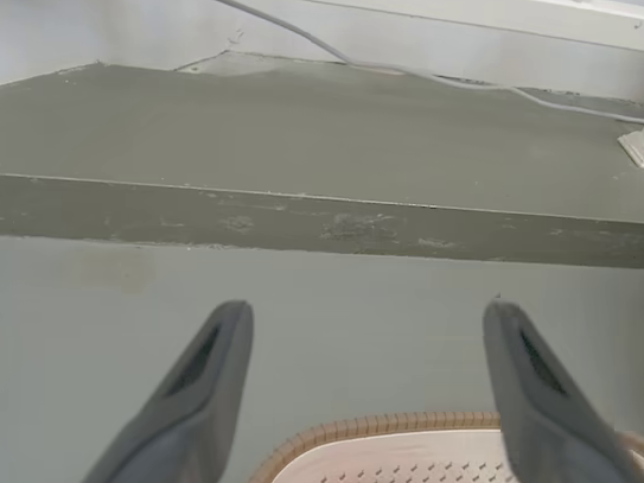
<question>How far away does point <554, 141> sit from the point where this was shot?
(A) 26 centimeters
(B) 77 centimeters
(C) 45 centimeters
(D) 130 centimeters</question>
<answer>B</answer>
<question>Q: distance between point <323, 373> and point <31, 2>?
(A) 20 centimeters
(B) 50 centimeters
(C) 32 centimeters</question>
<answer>B</answer>
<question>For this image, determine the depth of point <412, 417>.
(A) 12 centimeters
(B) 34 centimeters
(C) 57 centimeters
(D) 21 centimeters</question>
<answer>B</answer>
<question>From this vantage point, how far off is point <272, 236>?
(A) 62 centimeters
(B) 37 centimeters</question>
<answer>A</answer>
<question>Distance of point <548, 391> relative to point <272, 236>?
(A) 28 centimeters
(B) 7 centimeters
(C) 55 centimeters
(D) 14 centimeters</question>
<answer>C</answer>
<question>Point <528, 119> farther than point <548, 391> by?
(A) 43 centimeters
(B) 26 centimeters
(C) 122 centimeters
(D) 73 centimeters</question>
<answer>D</answer>
